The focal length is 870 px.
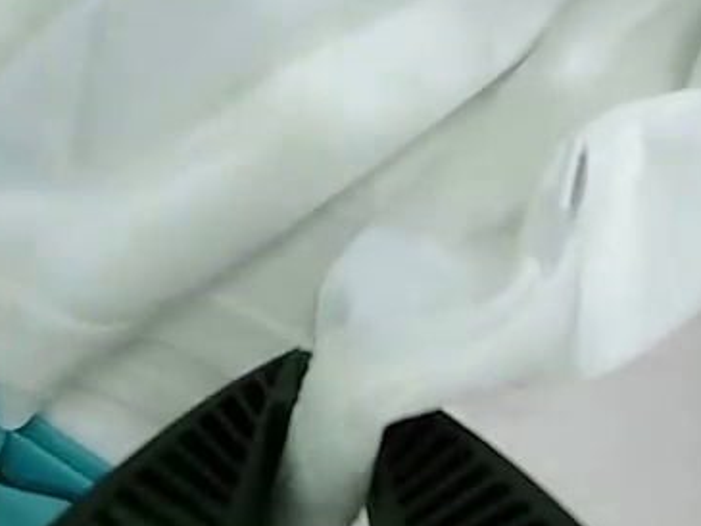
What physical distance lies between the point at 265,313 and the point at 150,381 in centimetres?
3.4

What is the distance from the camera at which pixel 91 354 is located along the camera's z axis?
0.682 feet

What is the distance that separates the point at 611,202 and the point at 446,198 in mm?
31

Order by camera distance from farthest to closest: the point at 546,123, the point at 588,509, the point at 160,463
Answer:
the point at 588,509 → the point at 546,123 → the point at 160,463

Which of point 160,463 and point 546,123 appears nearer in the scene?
point 160,463

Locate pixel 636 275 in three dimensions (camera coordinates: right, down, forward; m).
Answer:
(0.054, 0.002, 0.162)

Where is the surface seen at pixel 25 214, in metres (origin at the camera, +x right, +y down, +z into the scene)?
(-0.071, -0.011, 0.192)

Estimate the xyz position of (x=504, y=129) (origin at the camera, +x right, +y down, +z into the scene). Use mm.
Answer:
(30, -26, 169)

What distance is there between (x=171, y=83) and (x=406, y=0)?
1.99 inches

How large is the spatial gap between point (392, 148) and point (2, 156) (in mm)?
83

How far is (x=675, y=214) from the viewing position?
163 millimetres

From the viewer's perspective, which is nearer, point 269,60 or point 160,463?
point 160,463

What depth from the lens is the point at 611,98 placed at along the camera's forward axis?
0.164 metres

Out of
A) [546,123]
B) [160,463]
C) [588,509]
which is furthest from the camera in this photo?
[588,509]

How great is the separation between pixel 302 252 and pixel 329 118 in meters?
0.032

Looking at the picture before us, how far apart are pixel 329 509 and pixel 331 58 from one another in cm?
9.3

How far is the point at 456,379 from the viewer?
0.130 metres

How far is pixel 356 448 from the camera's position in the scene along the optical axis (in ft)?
0.387

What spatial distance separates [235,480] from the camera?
0.348 feet

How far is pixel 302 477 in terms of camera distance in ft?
0.391

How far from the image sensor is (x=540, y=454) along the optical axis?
21.8 cm

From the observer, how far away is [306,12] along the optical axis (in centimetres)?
17.0

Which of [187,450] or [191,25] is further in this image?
[191,25]
